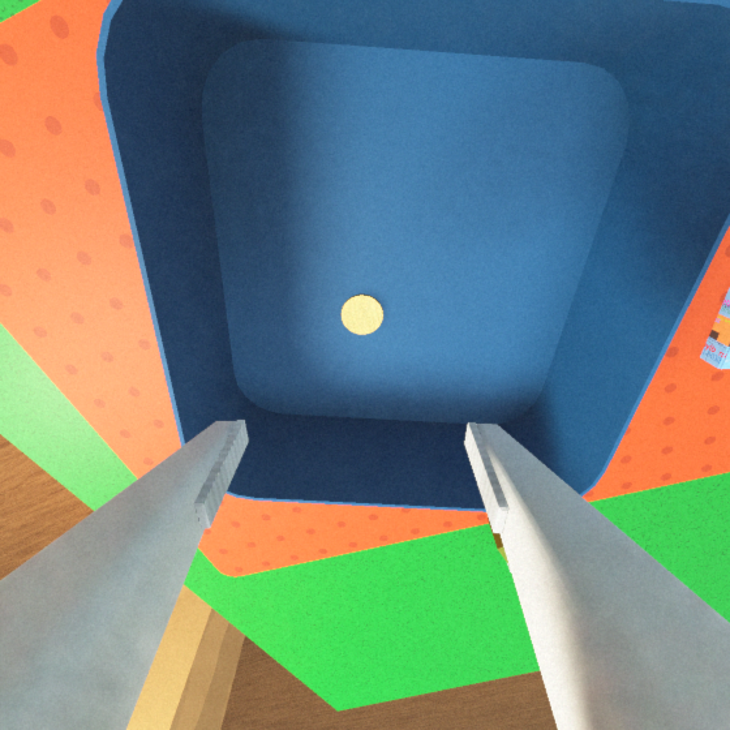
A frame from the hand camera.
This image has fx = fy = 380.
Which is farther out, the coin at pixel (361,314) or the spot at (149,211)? My answer is the coin at pixel (361,314).
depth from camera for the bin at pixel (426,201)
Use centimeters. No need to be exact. It's about 18cm away.
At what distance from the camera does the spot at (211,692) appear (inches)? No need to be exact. About 31in from the camera.
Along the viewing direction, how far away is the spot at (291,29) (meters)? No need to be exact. Somewhere near 0.14m.
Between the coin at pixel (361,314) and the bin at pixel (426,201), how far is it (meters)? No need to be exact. I get 0.07m.
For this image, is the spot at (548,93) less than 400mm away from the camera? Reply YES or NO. YES
